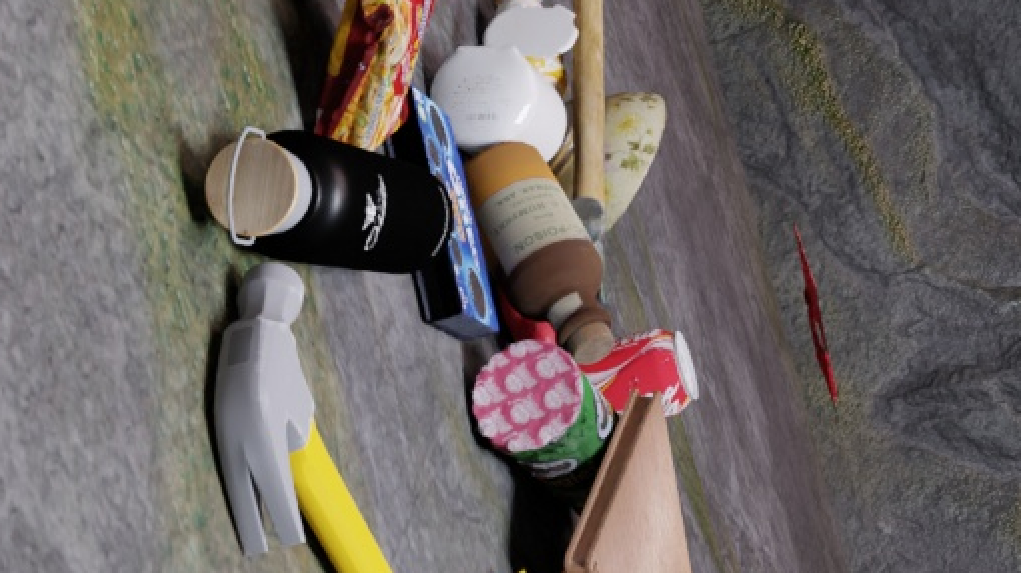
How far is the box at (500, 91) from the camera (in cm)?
128.8
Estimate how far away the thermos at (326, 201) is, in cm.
88.2
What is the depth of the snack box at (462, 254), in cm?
113.5
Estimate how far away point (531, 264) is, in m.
1.162
